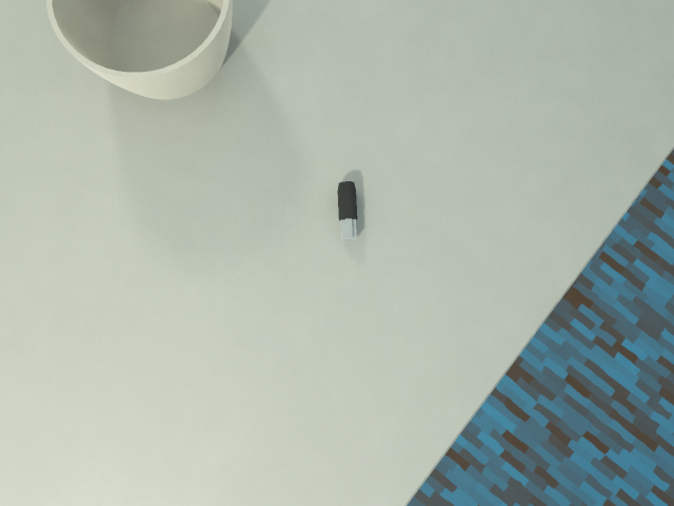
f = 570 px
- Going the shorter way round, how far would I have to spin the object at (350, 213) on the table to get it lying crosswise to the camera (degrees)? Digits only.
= 88
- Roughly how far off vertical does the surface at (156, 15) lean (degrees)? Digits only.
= 90
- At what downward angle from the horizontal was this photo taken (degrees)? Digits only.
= 82
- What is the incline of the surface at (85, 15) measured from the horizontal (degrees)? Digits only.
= 77
